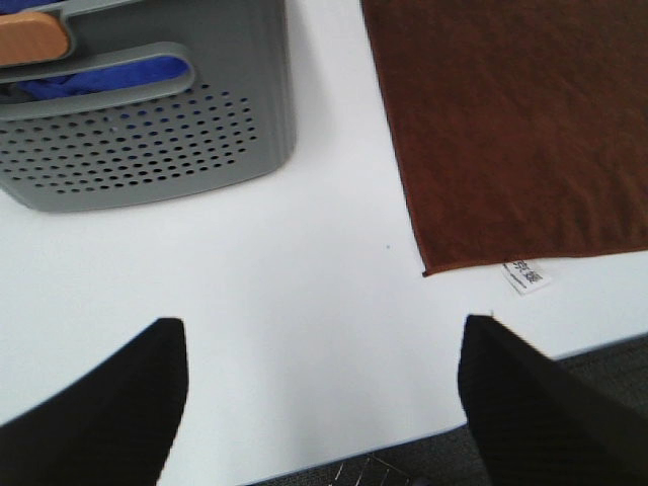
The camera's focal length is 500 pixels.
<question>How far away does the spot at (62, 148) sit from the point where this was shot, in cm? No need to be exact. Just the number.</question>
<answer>31</answer>
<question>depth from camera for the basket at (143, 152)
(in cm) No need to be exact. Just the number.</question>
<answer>33</answer>
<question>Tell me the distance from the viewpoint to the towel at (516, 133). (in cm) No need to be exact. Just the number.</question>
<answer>42</answer>
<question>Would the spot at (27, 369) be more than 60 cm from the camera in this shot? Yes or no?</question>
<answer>No</answer>
